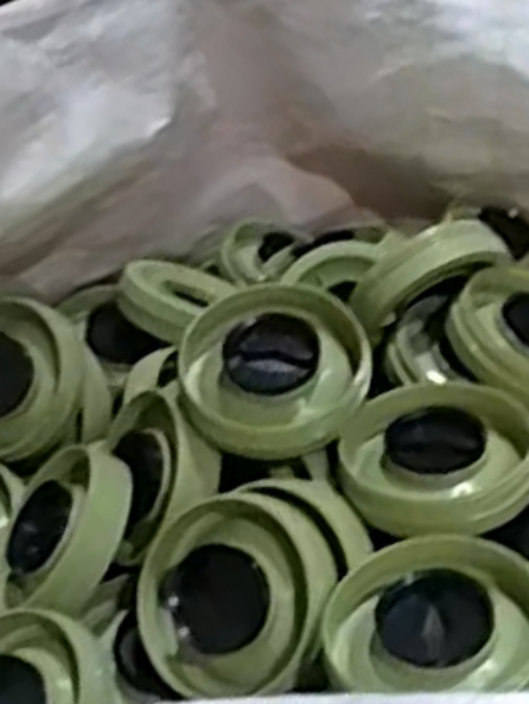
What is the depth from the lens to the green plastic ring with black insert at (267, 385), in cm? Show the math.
Edges: (176, 368), (372, 368)
Actual size parallel to the image plane ≈ 13.9 cm
Size in the image = 372 - 176 = 196 px
Focal length ≈ 1140 px
Depth = focal length × actual size / size in the image = 1140 × 13.9 / 196 = 80.8 cm
